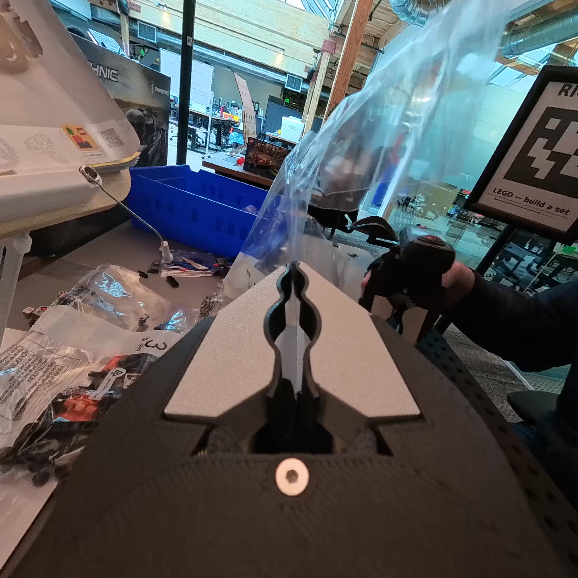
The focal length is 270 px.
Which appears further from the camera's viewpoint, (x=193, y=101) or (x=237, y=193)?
(x=193, y=101)

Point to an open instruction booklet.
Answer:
(46, 113)

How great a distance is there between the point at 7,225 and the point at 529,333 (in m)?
0.58

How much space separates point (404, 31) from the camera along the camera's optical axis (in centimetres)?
462.1

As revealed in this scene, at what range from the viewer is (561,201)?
59.3 cm

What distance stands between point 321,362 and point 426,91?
16.8 centimetres

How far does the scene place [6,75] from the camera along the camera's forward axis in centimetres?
15.3

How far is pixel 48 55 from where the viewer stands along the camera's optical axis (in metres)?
0.18

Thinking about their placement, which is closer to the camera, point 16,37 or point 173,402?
point 173,402

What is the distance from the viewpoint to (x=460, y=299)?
1.317ft

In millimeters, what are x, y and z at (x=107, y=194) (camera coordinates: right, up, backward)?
(-134, 69, -199)

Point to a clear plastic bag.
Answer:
(388, 130)

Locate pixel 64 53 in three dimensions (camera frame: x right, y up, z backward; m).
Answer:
(-0.150, 0.157, -0.183)

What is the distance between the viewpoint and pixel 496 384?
1621 mm

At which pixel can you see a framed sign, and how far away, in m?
(552, 154), 0.585 m

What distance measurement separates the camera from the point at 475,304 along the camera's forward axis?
0.40 meters

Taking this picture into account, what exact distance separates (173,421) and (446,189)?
5.04 meters

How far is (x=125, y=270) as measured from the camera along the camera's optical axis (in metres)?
0.36

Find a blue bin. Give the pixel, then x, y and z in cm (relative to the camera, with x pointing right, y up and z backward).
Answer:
(197, 202), at (-15.6, 14.6, -45.7)

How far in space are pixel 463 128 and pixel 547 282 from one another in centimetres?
311.5

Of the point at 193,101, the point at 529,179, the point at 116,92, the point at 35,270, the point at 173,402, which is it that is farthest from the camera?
the point at 193,101
